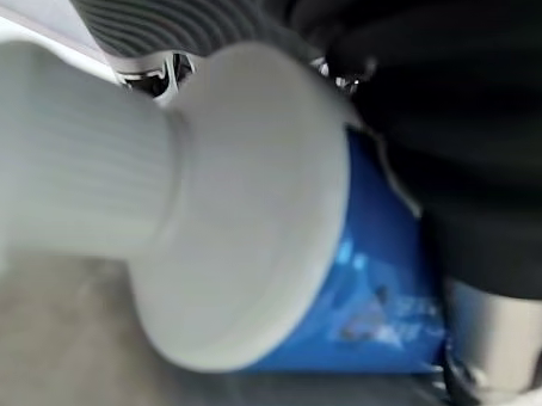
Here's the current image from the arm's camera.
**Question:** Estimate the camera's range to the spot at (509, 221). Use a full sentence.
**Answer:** From the lens, the spot at (509, 221) is about 0.084 m away.

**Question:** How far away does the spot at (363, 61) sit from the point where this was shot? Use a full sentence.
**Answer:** The camera sees the spot at (363, 61) at a depth of 0.083 m.

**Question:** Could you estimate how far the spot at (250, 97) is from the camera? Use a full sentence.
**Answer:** The spot at (250, 97) is at a depth of 0.089 m.

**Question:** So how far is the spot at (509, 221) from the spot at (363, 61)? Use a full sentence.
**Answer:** Taking depth into account, the spot at (509, 221) and the spot at (363, 61) are 0.048 m apart.

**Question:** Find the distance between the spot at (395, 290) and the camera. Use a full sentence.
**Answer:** The spot at (395, 290) is at a depth of 0.102 m.

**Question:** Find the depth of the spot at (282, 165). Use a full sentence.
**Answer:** The camera sees the spot at (282, 165) at a depth of 0.083 m.

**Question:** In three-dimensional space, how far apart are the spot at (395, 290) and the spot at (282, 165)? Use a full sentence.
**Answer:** The estimated distance from the spot at (282, 165) to the spot at (395, 290) is 0.049 m.

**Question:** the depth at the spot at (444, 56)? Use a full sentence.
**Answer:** The range from the camera to the spot at (444, 56) is 0.070 m.

